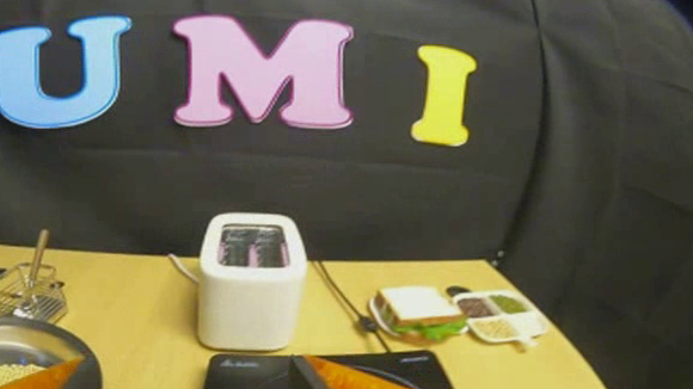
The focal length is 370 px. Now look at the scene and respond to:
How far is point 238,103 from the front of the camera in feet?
2.078

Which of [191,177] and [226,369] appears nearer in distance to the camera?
[226,369]

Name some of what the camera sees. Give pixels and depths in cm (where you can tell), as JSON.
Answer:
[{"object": "white toaster", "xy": [246, 283], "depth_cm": 35.8}, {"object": "snack tray", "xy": [497, 319]}, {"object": "sandwich plate", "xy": [417, 310], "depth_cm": 48.9}]

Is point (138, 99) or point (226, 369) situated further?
point (138, 99)

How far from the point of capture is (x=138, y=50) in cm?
54.0

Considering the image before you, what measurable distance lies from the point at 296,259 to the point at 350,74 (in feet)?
1.480

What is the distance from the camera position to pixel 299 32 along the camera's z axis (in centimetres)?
62.6

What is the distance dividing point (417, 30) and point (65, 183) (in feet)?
2.813

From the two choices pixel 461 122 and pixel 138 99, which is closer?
pixel 138 99

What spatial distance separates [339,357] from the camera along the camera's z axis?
38.4 cm

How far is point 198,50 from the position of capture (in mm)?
576

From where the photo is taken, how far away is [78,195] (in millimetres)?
588

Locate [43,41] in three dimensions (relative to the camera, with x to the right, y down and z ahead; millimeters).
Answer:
(-534, -390, 462)

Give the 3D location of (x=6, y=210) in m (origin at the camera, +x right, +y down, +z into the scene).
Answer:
(-0.725, 0.015, 0.528)

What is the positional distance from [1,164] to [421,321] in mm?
883

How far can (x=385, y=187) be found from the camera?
78.6 cm

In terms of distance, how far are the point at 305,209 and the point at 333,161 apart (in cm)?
12.7

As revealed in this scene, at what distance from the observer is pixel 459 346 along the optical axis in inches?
19.08
